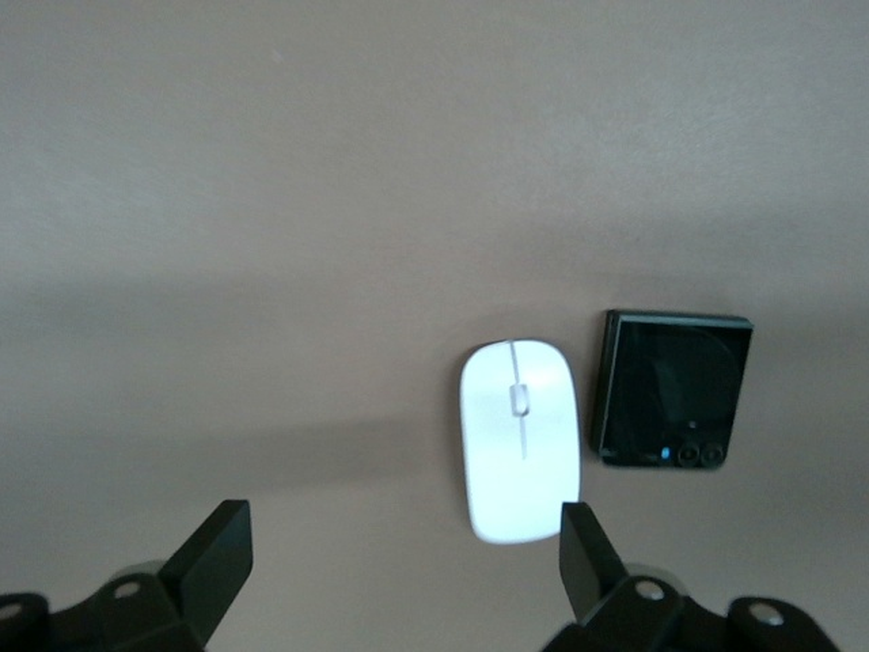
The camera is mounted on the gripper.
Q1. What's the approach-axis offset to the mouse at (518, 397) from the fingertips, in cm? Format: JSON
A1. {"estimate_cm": 10.3}

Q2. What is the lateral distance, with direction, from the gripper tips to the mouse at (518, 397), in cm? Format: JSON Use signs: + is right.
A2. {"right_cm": 5.0}

